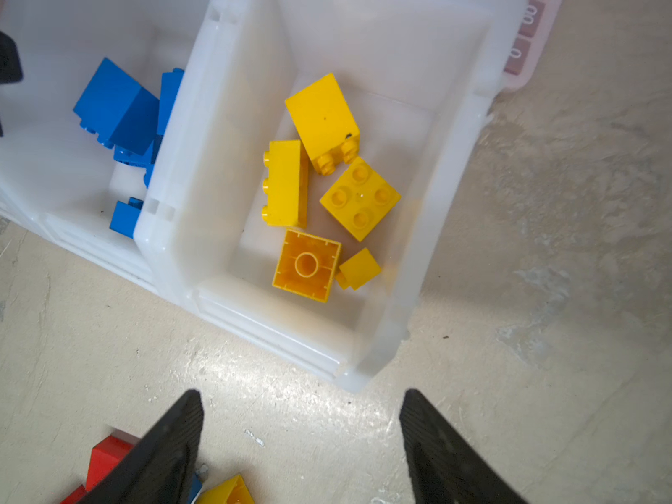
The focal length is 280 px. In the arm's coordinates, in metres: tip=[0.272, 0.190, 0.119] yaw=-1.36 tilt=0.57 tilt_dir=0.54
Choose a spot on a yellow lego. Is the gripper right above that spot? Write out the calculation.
Yellow lego: at (327, 128)
Where the gripper would land: (322, 355)
Gap right in the picture ≈ 0.004 m
Gap up in the picture ≈ 0.120 m
Picture right, in the arm's axes = (cos(yaw), sin(yaw)) = (cos(-1.36), sin(-1.36)) = (0.209, -0.978)
Picture up, in the arm's axes = (-sin(yaw), cos(yaw)) = (0.978, 0.209)
Move = gap right * picture right + gap up * picture up = 0.004 * (0.209, -0.978) + 0.120 * (0.978, 0.209) = (0.118, 0.021) m
Goal = tip + move = (0.272, 0.190) + (0.118, 0.021) = (0.390, 0.211) m
Distance to move = sqrt(0.118^2 + 0.021^2) = 0.120 m
Lined up (within 0.02 m)? 0.120 >= 0.02, so no
